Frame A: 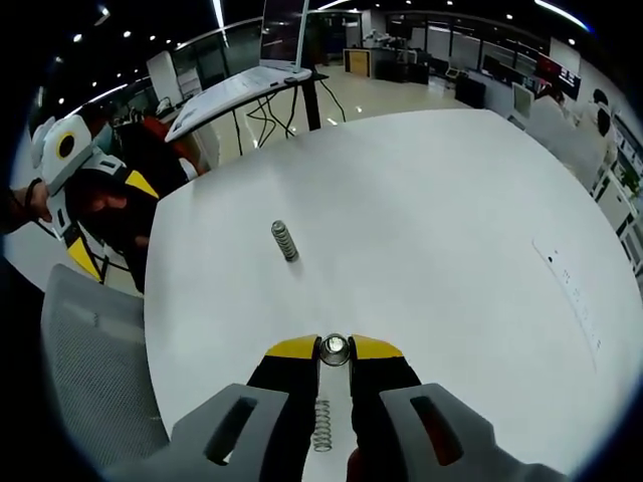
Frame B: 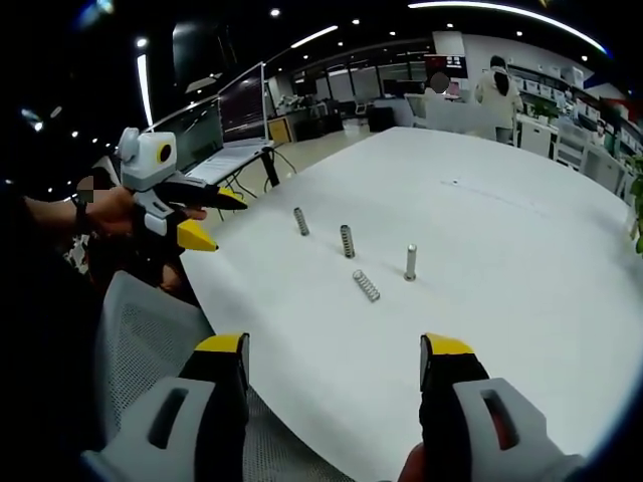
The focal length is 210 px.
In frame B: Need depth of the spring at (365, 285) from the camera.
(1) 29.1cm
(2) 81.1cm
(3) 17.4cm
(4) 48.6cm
1

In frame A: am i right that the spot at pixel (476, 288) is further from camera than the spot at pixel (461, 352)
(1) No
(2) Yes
2

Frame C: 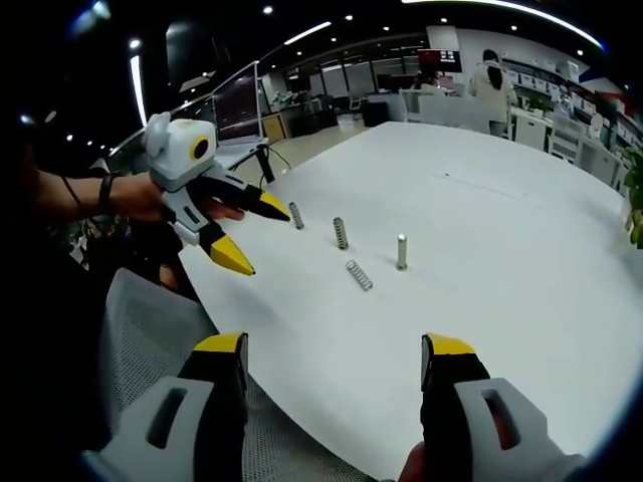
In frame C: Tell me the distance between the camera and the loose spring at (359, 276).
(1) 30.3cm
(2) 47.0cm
1

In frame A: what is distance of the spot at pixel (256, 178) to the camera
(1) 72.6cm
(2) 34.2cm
2

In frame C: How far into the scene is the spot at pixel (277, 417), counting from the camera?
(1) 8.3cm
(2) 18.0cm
2

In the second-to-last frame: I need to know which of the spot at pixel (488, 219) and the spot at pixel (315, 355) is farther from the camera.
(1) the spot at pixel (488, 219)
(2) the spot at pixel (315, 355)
1

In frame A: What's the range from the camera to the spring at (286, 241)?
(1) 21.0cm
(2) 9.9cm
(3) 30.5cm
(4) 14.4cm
1

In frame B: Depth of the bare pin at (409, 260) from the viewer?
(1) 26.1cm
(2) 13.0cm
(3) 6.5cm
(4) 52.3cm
1

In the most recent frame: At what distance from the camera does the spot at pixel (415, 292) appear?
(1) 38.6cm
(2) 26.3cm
2

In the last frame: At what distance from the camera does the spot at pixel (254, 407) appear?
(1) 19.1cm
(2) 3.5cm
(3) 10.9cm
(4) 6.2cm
1

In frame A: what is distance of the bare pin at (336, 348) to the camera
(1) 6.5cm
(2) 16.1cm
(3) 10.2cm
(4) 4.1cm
3

